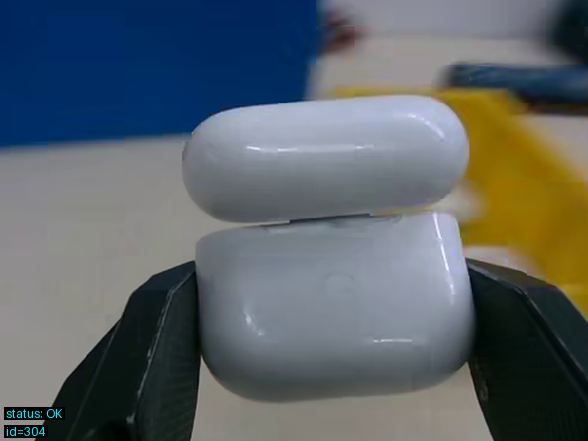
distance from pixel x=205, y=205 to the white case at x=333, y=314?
Going straight from pixel x=205, y=205 to the white case at x=333, y=314 covers 1.2 in.

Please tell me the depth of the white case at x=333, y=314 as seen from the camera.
The white case at x=333, y=314 lies at roughly 3.3 in from the camera.

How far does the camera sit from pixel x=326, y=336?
The estimated depth of pixel x=326, y=336 from the camera is 3.2 in.

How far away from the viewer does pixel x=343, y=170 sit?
Pixel x=343, y=170 has a depth from the camera of 3.2 in.

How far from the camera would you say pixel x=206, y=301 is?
Pixel x=206, y=301 is at a depth of 3.4 in.

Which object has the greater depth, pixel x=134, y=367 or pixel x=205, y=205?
Ranking pixel x=134, y=367 and pixel x=205, y=205 by depth, the farther comes out as pixel x=205, y=205.

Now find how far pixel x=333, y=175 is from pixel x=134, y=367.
Measured in 3D, the distance from pixel x=134, y=367 to pixel x=333, y=175 is 1.7 in.

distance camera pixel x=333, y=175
The estimated depth of pixel x=333, y=175 from the camera is 3.2 in.

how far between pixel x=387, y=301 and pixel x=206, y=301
The estimated distance from pixel x=206, y=301 to pixel x=387, y=301 is 1.3 in.

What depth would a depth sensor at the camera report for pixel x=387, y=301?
The depth of pixel x=387, y=301 is 3.3 in.

